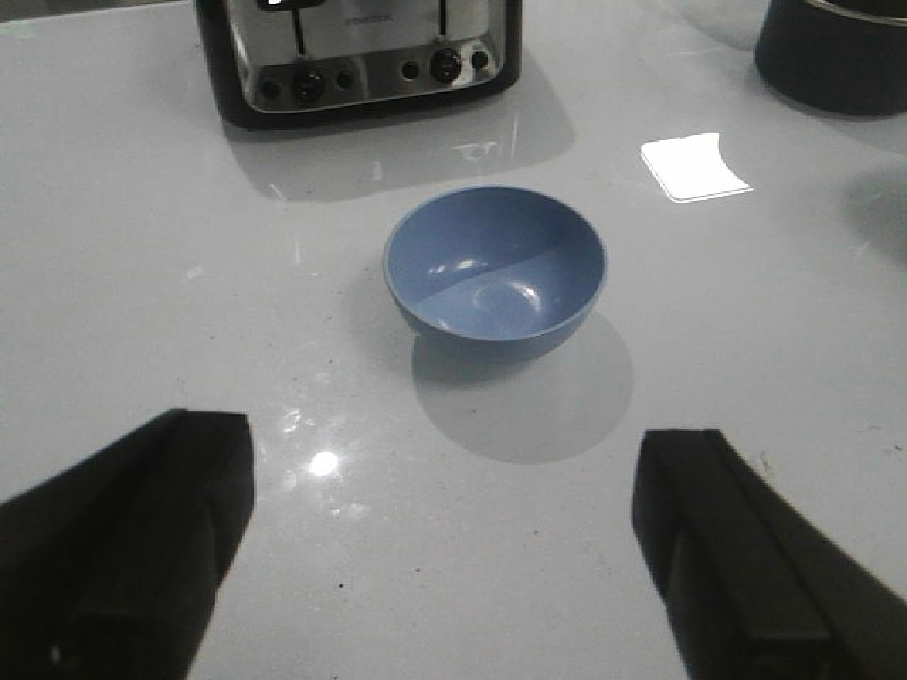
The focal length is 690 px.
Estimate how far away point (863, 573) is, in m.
0.076
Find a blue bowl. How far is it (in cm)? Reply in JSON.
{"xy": [496, 268], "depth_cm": 47.9}
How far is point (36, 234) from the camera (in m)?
0.530
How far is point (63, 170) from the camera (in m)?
0.585
